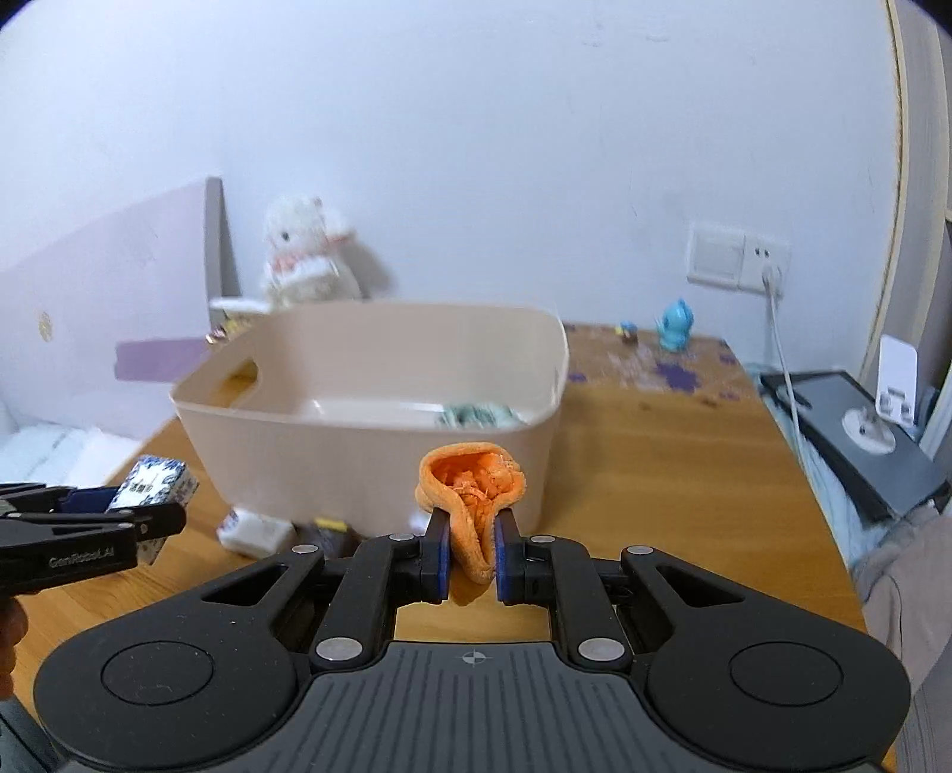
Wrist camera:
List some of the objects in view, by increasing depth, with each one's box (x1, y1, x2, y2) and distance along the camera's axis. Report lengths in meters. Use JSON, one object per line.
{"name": "black plastic object", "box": [35, 510, 909, 773], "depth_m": 0.051}
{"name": "black plastic object", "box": [297, 519, 362, 559], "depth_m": 0.279}
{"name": "green cloth", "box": [437, 403, 524, 429], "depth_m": 0.373}
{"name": "beige plastic bin", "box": [172, 302, 568, 535], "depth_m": 0.465}
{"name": "white wall socket", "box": [738, 234, 791, 294], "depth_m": 0.534}
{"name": "white plush toy", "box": [263, 197, 362, 309], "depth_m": 0.559}
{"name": "blue figurine", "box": [657, 299, 694, 352], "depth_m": 0.561}

